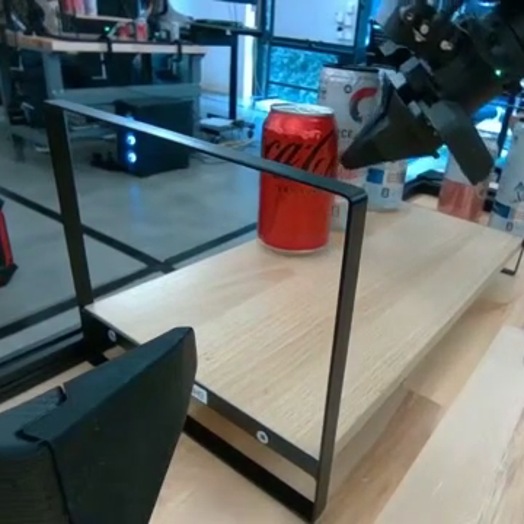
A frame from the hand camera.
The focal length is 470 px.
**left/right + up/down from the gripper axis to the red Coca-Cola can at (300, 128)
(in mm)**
left: 25 mm, up: 31 mm

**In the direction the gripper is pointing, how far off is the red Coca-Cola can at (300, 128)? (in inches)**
11.5 in

